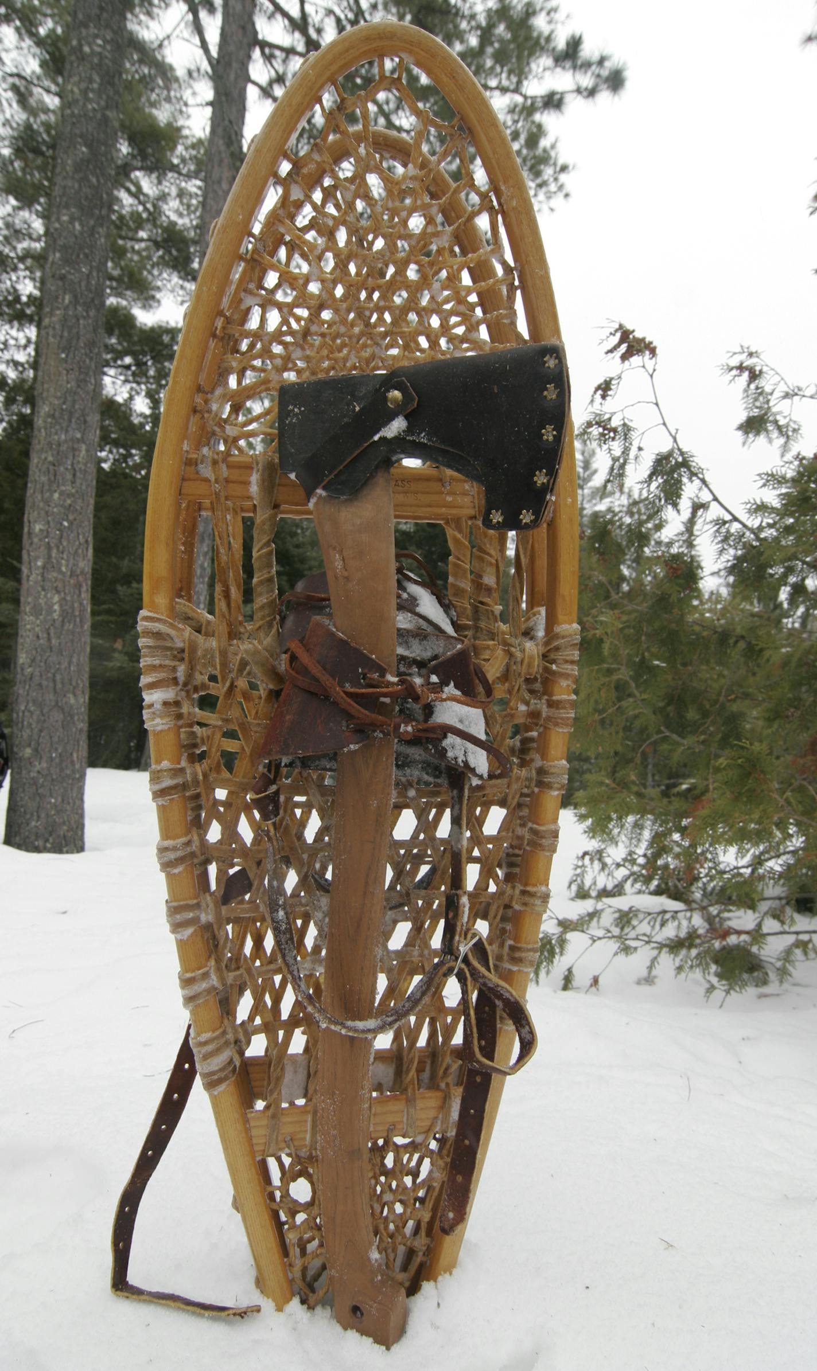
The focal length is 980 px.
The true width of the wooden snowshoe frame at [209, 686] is 33cm.
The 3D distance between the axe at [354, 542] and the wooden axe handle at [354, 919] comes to 25cm.
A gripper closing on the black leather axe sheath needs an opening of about 10cm.
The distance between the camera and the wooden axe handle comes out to 65cm.
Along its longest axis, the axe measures 61cm.
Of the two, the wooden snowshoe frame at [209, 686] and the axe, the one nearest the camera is the axe.
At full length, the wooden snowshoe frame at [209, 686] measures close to 97cm.
